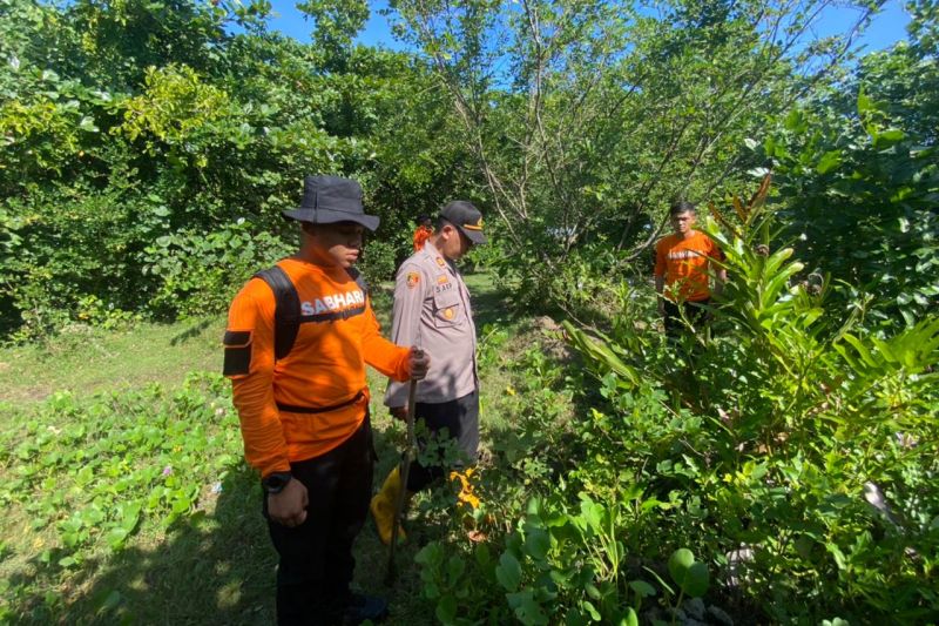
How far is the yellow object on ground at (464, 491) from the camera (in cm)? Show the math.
Edges: (467, 468), (475, 509)
Real size ~ 18.0 cm
Apparent size = sqrt((475 - 467)**2 + (509 - 468)**2) = 42 px
Focal length ~ 450 px
Distance from the camera = focal length * real size / apparent size = 450 * 18.0 / 42 = 192.9 cm
